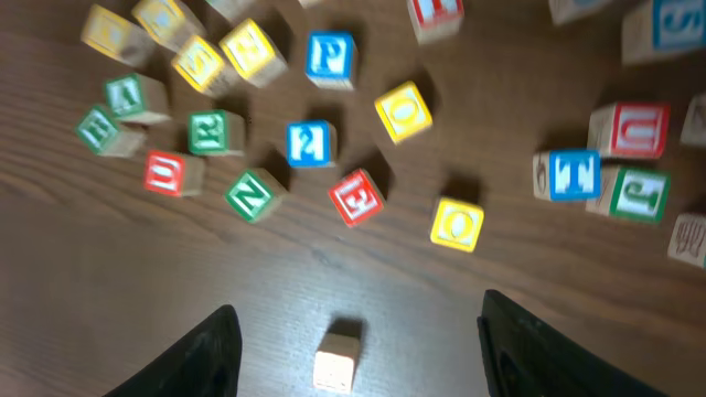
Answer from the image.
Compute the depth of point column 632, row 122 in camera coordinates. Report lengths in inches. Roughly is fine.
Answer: 9 inches
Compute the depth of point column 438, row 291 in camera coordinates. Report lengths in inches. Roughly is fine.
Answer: 11 inches
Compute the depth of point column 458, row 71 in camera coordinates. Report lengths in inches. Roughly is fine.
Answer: 10 inches
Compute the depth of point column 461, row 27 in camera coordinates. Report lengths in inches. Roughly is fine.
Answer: 10 inches
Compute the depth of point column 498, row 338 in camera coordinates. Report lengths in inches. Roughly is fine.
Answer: 3 inches
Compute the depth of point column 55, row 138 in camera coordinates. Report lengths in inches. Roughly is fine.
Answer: 12 inches
